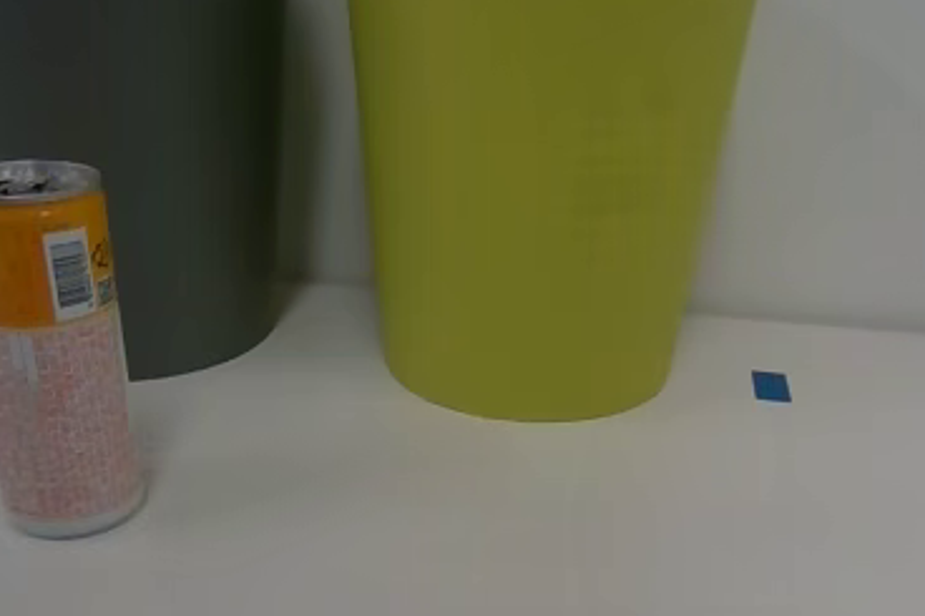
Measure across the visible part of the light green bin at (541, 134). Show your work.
Real size ≈ 16.2 cm
Edge pixels: (366, 151), (712, 164)
Apparent size = √((712 - 366)² + (164 - 151)²) = 346 px
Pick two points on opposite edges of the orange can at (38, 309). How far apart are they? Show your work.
Real size ≈ 13.9 cm
Edge pixels: (16, 163), (72, 533)
Apparent size = √((72 - 16)² + (533 - 163)²) = 374 px
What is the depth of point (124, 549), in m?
0.38
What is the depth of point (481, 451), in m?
0.46
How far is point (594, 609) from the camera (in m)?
0.36
